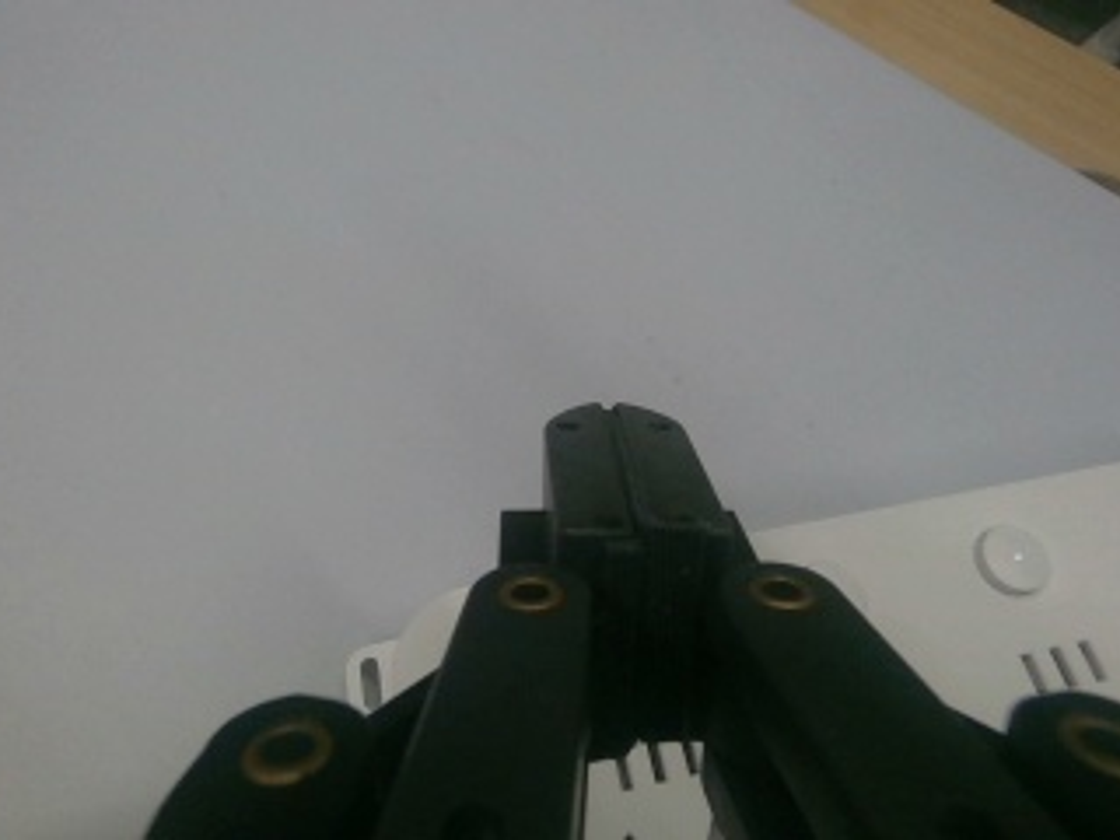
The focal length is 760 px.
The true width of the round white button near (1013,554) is 0.6 inches.
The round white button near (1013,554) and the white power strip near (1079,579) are 0.6 inches apart.
